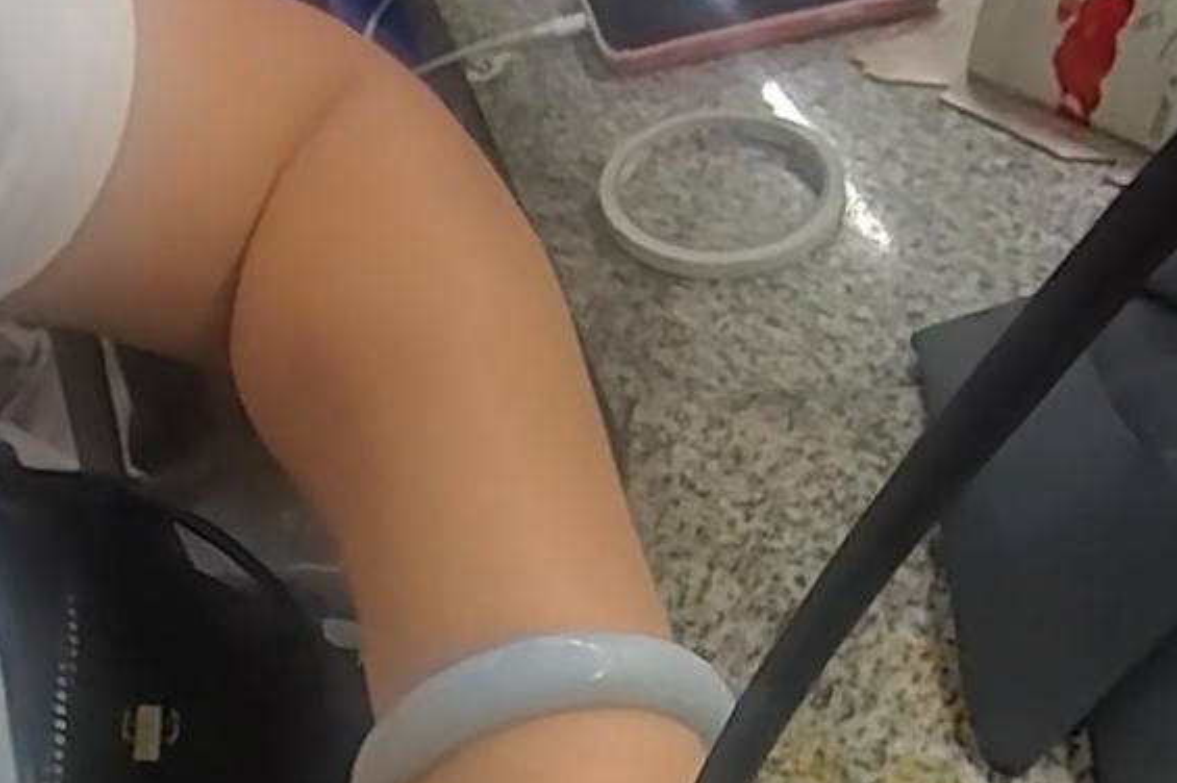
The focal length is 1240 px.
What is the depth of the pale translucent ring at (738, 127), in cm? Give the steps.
Endpoints: (596, 194), (846, 194)
Physical size ~ 9.3 cm
Size in the image = 846 - 596 = 250 px
Depth = focal length * physical size / size in the image = 1240 * 9.3 / 250 = 46.1 cm
